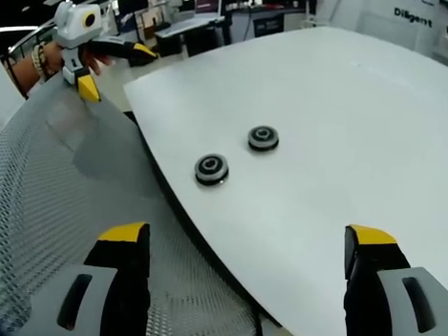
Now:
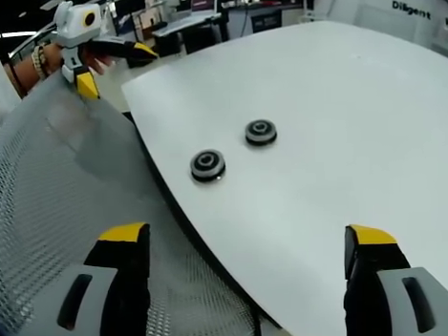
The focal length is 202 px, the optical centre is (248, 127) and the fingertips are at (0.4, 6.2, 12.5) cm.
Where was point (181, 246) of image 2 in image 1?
[182, 247]
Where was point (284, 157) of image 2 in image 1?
[286, 162]
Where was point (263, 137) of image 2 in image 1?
[265, 143]
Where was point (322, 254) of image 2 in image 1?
[322, 256]
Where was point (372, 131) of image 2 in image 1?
[371, 138]
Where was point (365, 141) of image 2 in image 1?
[365, 148]
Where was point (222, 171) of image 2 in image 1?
[225, 175]
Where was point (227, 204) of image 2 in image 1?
[230, 208]
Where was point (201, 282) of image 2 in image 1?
[202, 282]
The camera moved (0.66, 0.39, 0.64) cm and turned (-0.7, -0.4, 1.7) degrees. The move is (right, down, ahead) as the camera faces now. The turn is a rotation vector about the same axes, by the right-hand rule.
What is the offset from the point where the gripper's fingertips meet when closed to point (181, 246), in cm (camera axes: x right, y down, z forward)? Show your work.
Match in image 1: (182, 247)
Lens distortion: too large to triangulate
Depth by eye ≈ 17.1 cm
Right of the camera ≈ -6.8 cm
Down from the camera ≈ 12.1 cm
Offset = (right, down, depth) - fingertips = (-6.8, 12.1, 17.1) - (0.4, 6.2, 12.5) = (-7.2, 5.9, 4.6) cm
Would closing now pinch that exact spot? no
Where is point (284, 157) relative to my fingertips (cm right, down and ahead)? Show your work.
Match in image 1: (286, 162)
Lens distortion: small
Without the rotation = (286, 162) rotated by (0.7, 0.4, -1.7) degrees = (288, 158)
Shift in x = 288 - 284 = 4 px, too small to triangulate
Depth by eye ≈ 25.0 cm
Right of the camera ≈ 4.6 cm
Down from the camera ≈ 3.9 cm
Offset = (right, down, depth) - fingertips = (4.6, 3.9, 25.0) - (0.4, 6.2, 12.5) = (4.2, -2.3, 12.5) cm
Would closing now pinch that exact spot? no
